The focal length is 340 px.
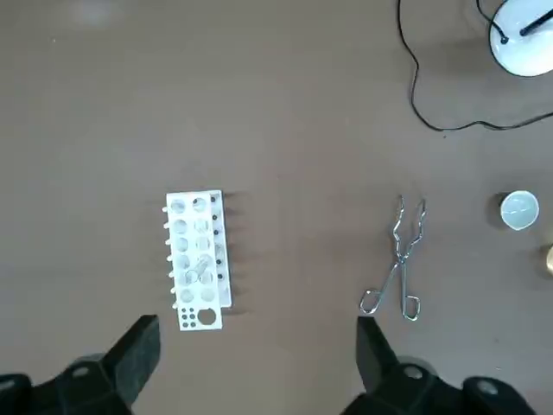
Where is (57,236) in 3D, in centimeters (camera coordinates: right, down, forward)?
(-41.8, 4.6, 63.0)

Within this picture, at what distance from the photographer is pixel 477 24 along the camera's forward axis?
56.7 cm

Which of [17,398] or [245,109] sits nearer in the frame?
[17,398]

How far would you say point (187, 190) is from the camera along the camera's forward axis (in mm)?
614

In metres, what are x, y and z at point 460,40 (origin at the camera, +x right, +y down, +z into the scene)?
(0.313, -0.296, 0.571)

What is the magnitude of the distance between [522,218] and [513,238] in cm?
4.5

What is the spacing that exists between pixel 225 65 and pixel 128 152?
0.774 ft

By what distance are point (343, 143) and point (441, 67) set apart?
21.2cm

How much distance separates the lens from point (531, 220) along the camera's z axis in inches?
22.93

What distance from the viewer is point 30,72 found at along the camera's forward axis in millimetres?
595

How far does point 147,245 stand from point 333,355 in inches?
16.24

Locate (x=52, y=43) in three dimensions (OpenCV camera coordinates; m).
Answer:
(-0.400, -0.299, 0.589)

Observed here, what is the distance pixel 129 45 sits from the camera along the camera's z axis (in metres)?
0.586

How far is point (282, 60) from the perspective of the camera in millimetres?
582

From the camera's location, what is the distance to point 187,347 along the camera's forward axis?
2.134 ft

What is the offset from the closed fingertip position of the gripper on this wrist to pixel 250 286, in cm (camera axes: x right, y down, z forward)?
(-4.4, 8.9, 47.6)

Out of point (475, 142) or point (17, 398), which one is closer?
point (17, 398)

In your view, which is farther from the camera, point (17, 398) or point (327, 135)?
point (327, 135)

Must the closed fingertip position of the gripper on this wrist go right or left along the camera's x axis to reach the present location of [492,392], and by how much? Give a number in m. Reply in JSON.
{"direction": "right", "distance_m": 0.063}

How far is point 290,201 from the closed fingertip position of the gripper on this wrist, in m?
0.462

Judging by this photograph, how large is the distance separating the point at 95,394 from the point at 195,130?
0.562 meters

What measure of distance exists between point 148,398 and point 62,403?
0.700m

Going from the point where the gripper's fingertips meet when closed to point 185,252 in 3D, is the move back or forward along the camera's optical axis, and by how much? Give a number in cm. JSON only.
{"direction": "forward", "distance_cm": 37.3}

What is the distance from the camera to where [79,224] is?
2.055ft

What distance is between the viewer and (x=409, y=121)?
589 mm
